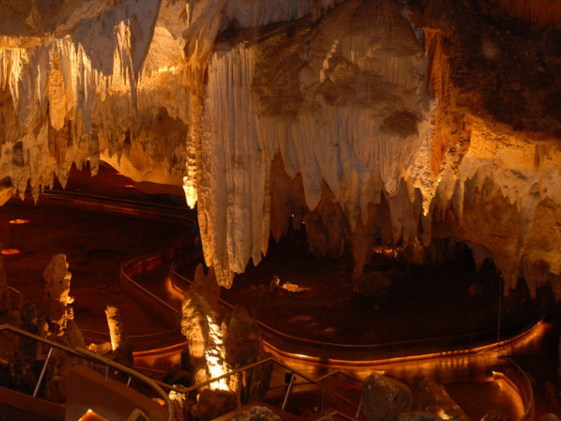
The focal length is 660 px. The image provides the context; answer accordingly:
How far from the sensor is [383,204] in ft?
41.6

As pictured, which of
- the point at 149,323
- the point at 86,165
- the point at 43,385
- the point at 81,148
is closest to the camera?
the point at 43,385

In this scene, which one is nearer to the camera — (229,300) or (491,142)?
(491,142)

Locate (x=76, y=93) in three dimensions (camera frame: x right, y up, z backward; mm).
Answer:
(-2008, 1155, -6469)

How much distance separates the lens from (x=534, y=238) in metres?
9.61

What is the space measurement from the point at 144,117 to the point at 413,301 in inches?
279

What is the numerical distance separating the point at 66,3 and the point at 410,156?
323 cm

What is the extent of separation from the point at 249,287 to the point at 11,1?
1028cm

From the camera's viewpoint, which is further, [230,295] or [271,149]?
[230,295]

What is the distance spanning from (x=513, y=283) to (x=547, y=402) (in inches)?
69.8

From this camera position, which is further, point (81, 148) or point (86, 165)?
point (86, 165)

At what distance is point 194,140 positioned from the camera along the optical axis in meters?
6.99

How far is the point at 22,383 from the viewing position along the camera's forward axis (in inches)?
293

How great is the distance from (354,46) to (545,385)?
683 centimetres

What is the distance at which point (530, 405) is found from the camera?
28.5 feet

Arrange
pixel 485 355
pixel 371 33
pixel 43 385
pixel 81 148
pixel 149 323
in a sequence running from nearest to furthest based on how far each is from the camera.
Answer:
pixel 371 33, pixel 43 385, pixel 81 148, pixel 485 355, pixel 149 323

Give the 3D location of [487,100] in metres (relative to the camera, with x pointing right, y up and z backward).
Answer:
(1.73, 0.92, -5.62)

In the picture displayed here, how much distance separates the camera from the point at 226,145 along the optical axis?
20.5 ft

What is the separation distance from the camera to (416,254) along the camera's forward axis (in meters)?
15.2

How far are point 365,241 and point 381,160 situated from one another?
695cm

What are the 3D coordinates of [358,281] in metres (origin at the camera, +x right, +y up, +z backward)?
(1.61, -1.48, -13.90)

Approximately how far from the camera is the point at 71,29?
568 centimetres

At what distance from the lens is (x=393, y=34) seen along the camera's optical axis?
5566mm
